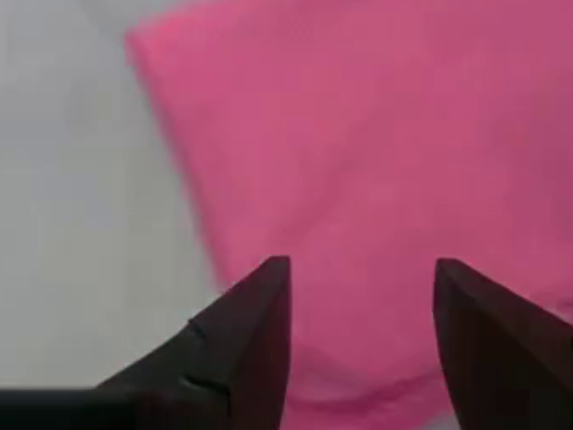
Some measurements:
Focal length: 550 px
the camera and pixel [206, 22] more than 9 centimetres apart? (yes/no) Yes.
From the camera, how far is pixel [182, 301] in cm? 16.7 centimetres.
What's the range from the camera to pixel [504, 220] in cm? 15.0 centimetres.
